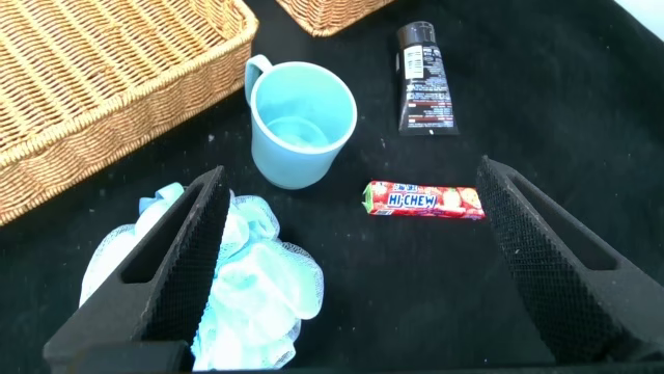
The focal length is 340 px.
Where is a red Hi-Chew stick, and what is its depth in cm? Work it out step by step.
Location: (424, 201)
Opposite edges: (423, 216), (424, 186)
Size in the image = sqrt((424 - 423)**2 + (216 - 186)**2) = 30 px
Real size ~ 2.9 cm
Distance from the camera = focal length * real size / size in the image = 340 * 2.9 / 30 = 32.9 cm
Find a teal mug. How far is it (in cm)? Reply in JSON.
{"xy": [301, 121], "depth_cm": 31.3}
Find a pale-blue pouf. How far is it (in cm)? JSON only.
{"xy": [249, 291], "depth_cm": 19.1}
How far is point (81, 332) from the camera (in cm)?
6.1
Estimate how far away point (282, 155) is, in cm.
24.8
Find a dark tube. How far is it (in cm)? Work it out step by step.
Location: (423, 91)
Opposite edges: (423, 20), (428, 135)
Size in the image = sqrt((428 - 423)**2 + (135 - 20)**2) = 115 px
Real size ~ 13.2 cm
Distance from the camera = focal length * real size / size in the image = 340 * 13.2 / 115 = 39.0 cm
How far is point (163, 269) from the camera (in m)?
0.073
